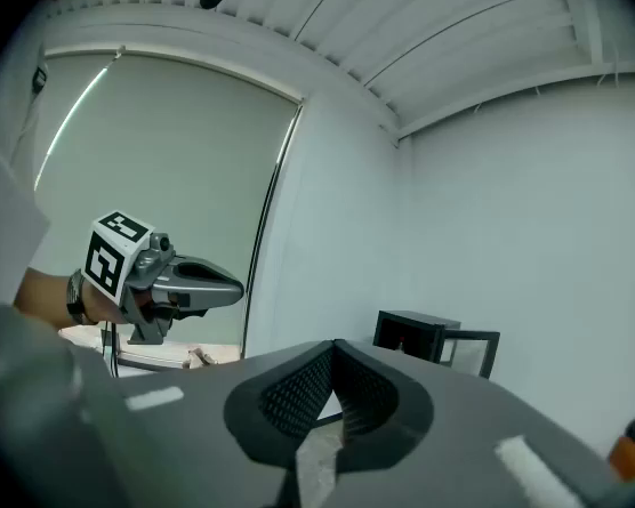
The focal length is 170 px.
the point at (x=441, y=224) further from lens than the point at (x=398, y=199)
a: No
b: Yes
a

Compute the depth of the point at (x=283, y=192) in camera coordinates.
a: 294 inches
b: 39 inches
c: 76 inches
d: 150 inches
b

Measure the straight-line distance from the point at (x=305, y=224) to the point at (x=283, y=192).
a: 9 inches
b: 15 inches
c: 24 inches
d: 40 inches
a

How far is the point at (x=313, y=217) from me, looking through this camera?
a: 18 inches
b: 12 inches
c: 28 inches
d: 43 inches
d

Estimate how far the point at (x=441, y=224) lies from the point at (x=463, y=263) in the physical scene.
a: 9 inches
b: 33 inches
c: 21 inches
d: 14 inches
d

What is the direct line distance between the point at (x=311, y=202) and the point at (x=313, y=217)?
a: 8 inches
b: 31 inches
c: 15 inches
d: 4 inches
d

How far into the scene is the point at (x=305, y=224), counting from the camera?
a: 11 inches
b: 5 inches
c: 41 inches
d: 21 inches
c

